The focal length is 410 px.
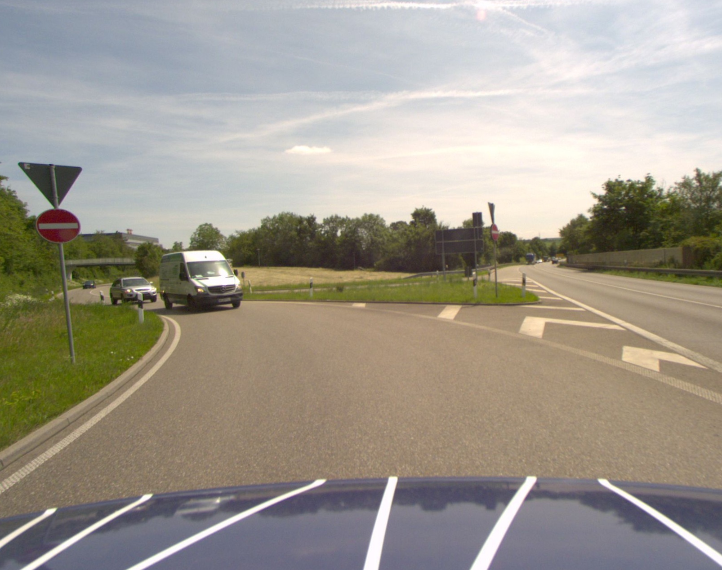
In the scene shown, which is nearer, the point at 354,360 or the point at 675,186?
the point at 354,360

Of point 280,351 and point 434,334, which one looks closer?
point 280,351

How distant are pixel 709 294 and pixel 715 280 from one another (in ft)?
17.7

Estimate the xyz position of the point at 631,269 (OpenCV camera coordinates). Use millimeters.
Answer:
(22742, -1323, 32450)

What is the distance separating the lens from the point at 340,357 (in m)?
7.70

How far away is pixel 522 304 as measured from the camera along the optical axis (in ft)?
44.0

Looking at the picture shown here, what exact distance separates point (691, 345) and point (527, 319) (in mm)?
4174

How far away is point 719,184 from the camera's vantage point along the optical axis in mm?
35003

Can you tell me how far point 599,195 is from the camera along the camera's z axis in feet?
156

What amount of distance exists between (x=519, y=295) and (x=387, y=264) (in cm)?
4715

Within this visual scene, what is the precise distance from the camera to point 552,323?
10.0 meters

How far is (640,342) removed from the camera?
7.40 meters

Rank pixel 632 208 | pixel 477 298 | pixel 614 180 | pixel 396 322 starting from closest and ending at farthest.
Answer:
1. pixel 396 322
2. pixel 477 298
3. pixel 632 208
4. pixel 614 180

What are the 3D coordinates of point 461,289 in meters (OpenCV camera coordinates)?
(5.20, 0.19, 20.43)

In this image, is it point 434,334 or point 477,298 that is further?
point 477,298

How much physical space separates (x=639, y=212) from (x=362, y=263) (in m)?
41.7

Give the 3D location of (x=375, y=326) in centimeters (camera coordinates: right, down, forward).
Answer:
(45, 112, 1123)

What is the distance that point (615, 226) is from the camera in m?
47.2

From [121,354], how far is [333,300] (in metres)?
9.80

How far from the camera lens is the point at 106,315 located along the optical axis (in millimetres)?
17777

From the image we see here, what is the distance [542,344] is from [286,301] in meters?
13.8

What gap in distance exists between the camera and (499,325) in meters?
10.3

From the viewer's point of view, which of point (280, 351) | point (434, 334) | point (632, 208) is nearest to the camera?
point (280, 351)
